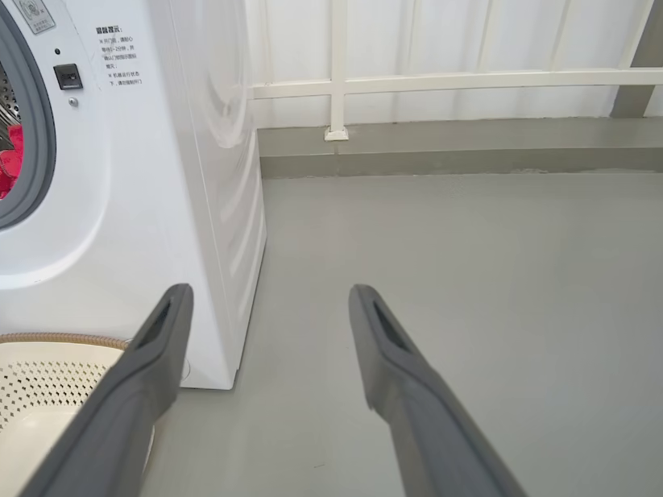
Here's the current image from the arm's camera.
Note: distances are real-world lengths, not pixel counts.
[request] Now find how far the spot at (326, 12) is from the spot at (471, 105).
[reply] About 528 mm apart.
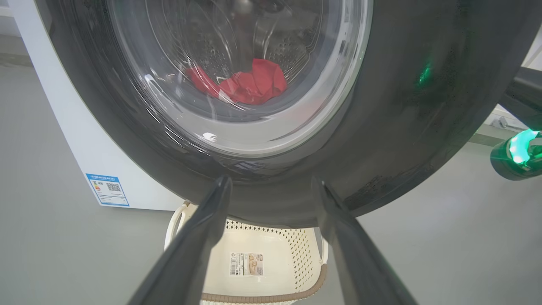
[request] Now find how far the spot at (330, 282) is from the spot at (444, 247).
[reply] About 501 mm apart.
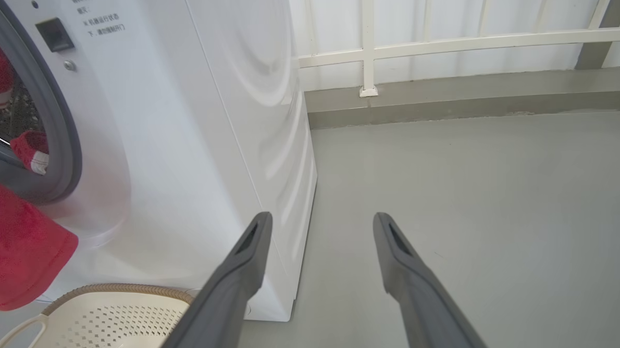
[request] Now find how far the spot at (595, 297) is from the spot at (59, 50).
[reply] About 762 mm apart.
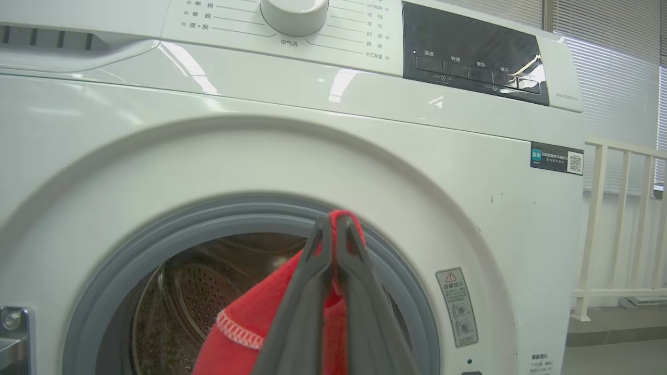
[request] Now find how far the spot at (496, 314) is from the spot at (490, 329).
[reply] About 16 mm apart.
